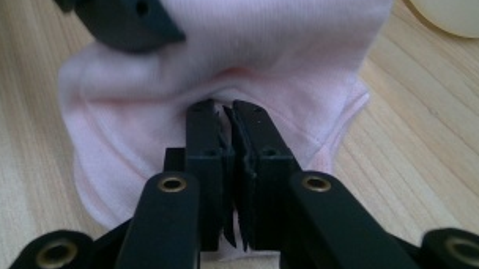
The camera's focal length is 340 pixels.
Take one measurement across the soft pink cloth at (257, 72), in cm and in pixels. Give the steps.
Real span ≈ 8.5 cm
Endpoints: (65, 122), (370, 43)
Span in the image = sqrt((370 - 65)^2 + (122 - 43)^2) = 315 px
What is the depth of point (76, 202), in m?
0.11
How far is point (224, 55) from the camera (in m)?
0.08
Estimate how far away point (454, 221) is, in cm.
11.8
